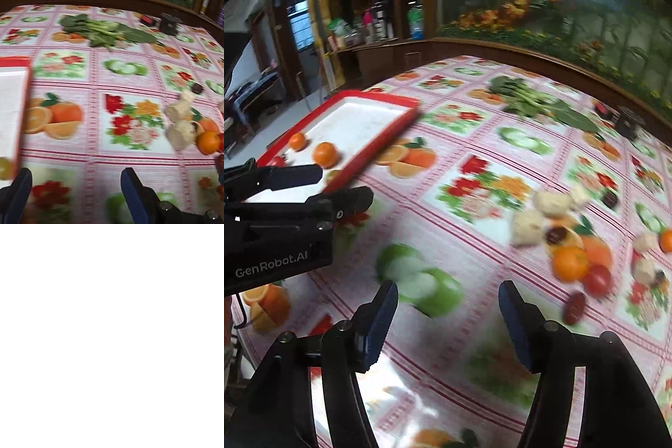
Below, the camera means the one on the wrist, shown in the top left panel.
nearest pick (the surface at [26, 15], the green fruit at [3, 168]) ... The green fruit at [3, 168].
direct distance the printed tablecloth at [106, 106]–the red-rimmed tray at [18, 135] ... 12.9 cm.
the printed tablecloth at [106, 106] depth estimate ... 25.1 cm.
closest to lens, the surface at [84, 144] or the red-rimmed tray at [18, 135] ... The red-rimmed tray at [18, 135].
